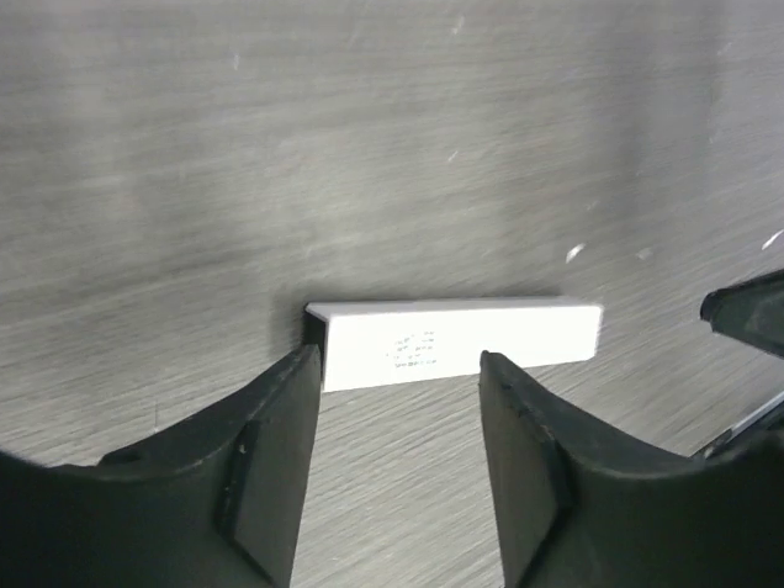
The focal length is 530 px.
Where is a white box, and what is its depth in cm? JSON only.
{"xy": [390, 342], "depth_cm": 20.6}
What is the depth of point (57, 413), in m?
0.170
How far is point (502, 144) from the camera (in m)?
0.248
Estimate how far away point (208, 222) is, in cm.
18.4
